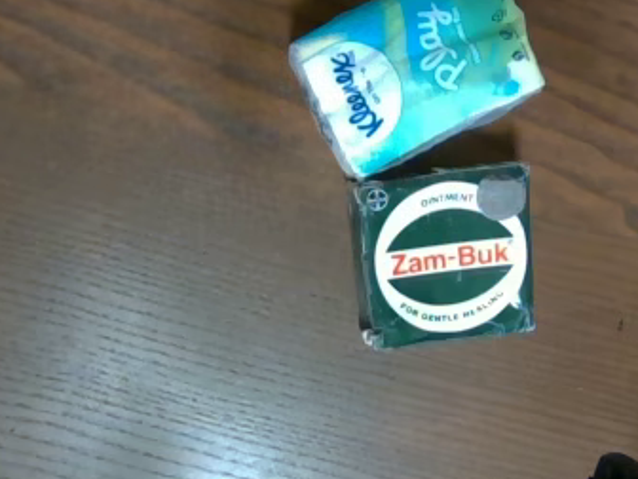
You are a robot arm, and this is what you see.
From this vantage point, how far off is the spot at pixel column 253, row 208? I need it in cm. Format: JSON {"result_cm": 24.2}
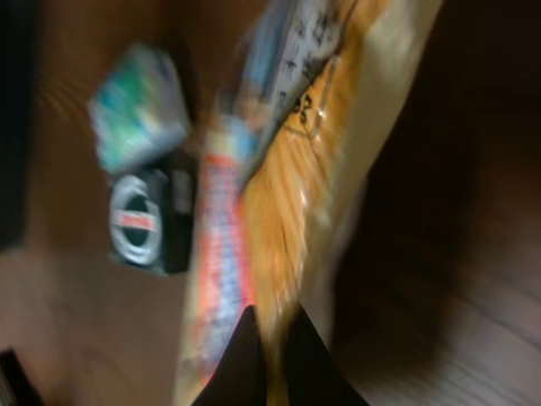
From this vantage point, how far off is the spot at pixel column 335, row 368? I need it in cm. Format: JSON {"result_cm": 6.3}
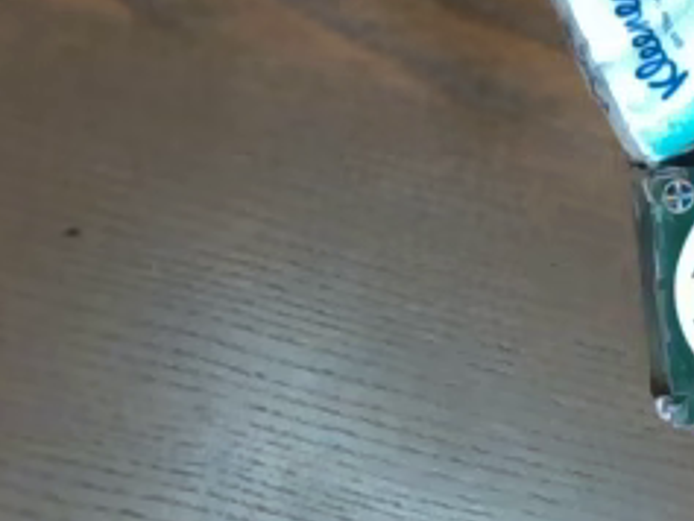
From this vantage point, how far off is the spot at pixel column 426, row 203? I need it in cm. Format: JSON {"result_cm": 24.3}
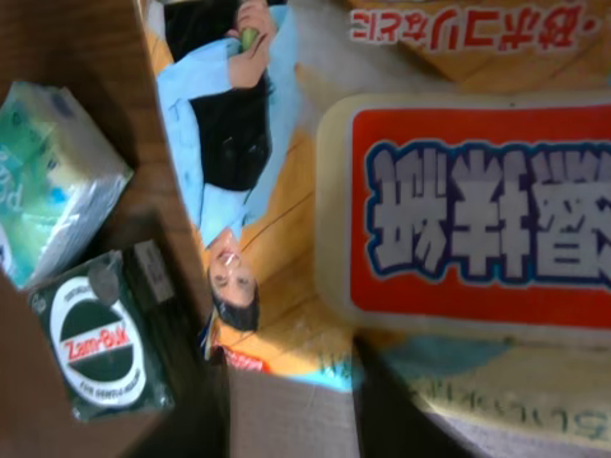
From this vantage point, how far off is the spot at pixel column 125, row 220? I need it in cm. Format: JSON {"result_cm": 17.4}
